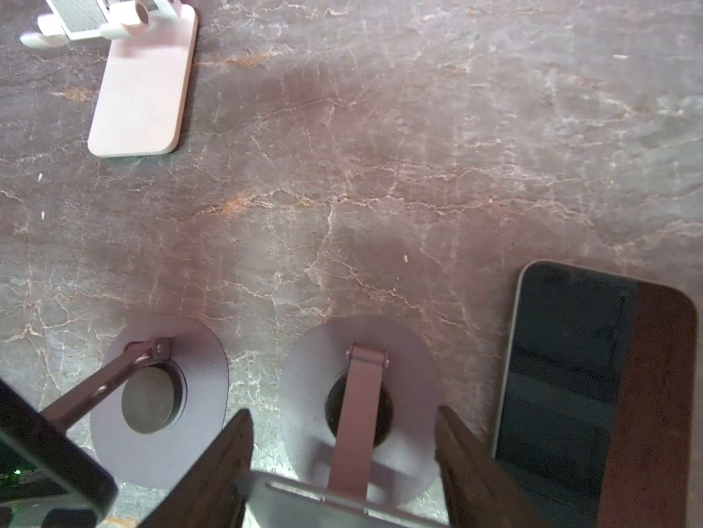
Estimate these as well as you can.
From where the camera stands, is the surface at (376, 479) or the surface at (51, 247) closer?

The surface at (376, 479).

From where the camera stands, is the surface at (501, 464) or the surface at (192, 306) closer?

The surface at (501, 464).

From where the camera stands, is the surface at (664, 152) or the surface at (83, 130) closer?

The surface at (664, 152).

